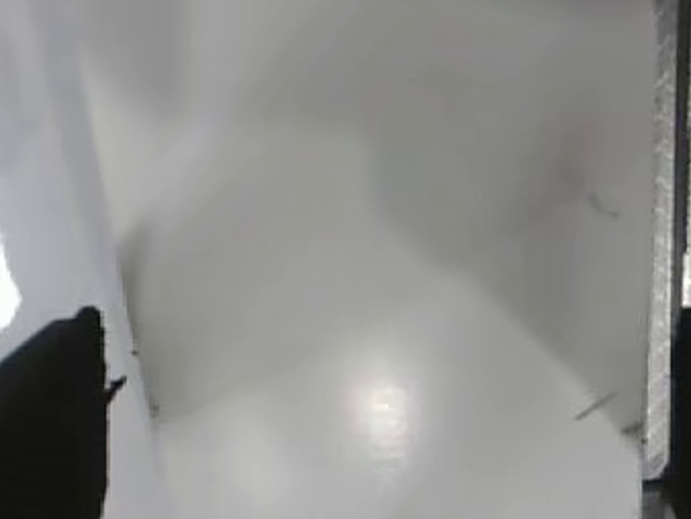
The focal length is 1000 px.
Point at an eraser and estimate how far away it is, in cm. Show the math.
Location: (389, 272)
Edge pixels: (127, 292), (640, 292)
Span in pixels = 640 - 127 = 513 px
True span ≈ 6.2 cm
Depth = focal length × true span / span in pixels = 1000 × 6.2 / 513 = 12.1 cm
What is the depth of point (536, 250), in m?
0.116
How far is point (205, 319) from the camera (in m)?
0.124
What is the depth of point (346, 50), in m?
0.111
